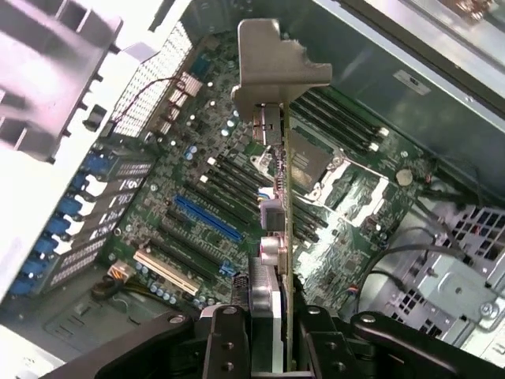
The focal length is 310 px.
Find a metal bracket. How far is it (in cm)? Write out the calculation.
Location: (278, 71)
Edges: (251, 19), (290, 101)
Apparent size = √((290 − 251)² + (101 − 19)²) = 91 px
Actual size ≈ 2.9 cm
Distance = focal length × actual size / apparent size = 310 × 2.9 / 91 = 9.9 cm
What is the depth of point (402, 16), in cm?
36.2
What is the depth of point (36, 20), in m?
0.368
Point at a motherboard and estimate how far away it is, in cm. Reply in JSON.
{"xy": [188, 233], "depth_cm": 37.5}
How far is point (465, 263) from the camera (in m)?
0.315
